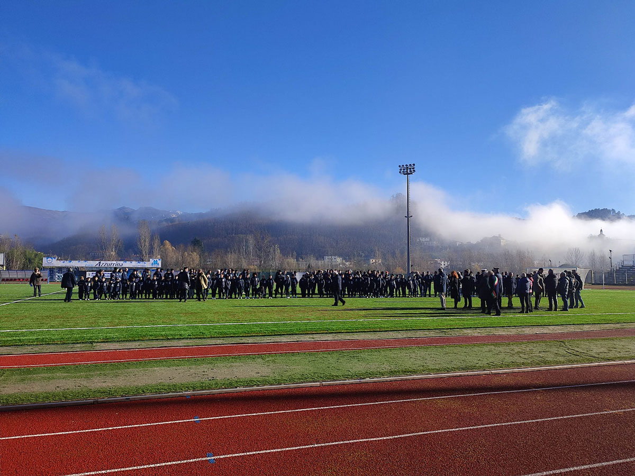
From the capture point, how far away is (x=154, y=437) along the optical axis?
17.3ft

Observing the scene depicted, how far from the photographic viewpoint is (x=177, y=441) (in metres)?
5.12

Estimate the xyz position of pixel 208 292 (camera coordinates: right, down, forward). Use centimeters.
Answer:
(-731, 363, 2880)

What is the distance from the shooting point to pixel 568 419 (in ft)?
19.8

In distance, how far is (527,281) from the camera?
62.3 feet

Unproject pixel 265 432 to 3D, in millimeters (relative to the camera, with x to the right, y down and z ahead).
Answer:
(-651, 2459, 5430)

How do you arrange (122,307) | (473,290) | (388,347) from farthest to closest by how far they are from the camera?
(473,290) > (122,307) > (388,347)

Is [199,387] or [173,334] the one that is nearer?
[199,387]

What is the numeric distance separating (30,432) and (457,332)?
449 inches

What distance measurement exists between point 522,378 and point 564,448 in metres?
3.13

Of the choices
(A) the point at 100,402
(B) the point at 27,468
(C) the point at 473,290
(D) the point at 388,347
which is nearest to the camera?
(B) the point at 27,468

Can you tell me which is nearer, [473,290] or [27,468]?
[27,468]

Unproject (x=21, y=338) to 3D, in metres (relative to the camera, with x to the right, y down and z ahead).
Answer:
(-7.92, 2.70, 11.52)

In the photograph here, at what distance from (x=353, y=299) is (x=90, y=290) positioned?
52.5ft

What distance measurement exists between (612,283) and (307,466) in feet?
253

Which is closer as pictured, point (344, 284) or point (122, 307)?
point (122, 307)

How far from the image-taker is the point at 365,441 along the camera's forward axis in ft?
17.1

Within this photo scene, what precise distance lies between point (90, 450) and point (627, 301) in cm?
3203

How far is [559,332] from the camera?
13.7 m

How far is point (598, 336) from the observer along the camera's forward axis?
13086mm

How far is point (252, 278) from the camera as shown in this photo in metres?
27.3

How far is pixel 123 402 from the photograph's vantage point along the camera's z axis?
255 inches

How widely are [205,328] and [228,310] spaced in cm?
547
